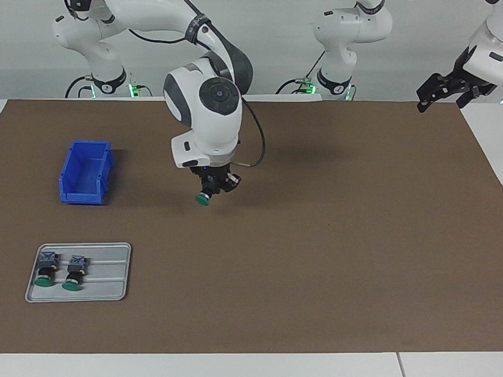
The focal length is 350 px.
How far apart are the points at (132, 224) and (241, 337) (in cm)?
40.3
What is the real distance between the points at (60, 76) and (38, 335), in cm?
148.0
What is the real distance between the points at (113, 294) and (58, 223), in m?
0.261
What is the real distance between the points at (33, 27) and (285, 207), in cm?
146.2
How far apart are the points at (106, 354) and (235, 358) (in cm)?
28.4
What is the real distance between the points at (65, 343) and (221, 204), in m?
0.500
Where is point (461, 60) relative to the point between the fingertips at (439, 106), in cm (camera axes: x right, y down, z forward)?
-3.5, -6.4, -12.1
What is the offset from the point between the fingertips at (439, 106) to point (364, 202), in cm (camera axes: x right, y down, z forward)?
-6.8, 23.0, 23.9
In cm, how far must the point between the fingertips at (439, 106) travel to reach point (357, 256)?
41.1
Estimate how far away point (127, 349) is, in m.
0.780
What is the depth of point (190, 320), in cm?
82.0
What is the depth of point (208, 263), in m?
0.901
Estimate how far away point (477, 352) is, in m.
0.793
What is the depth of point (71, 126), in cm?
116.3
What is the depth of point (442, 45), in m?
1.819
